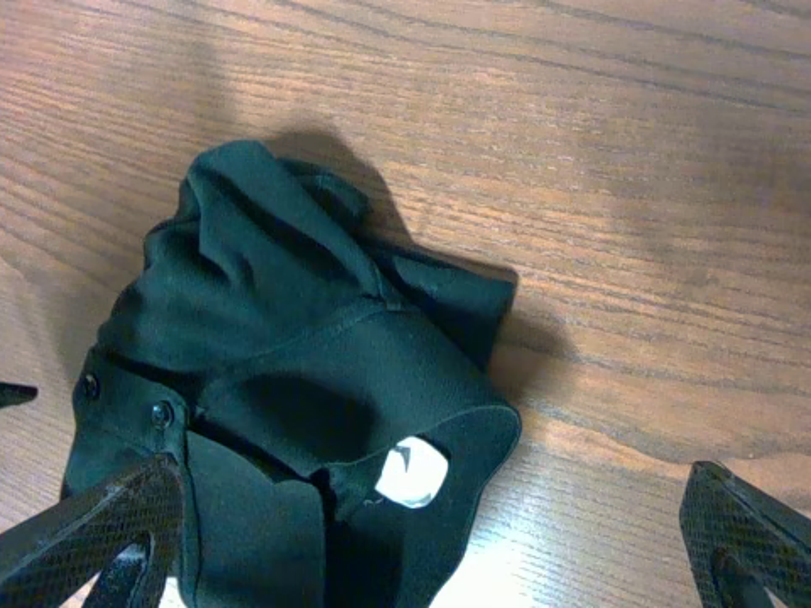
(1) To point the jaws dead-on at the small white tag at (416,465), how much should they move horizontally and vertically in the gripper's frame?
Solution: left: 0.008 metres and down: 0.105 metres
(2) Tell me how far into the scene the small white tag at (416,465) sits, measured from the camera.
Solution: about 0.257 metres
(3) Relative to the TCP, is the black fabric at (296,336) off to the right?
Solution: no
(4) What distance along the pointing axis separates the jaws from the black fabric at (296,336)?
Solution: about 0.169 metres
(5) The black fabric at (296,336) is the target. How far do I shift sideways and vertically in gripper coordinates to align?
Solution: left: 0.069 metres and down: 0.058 metres
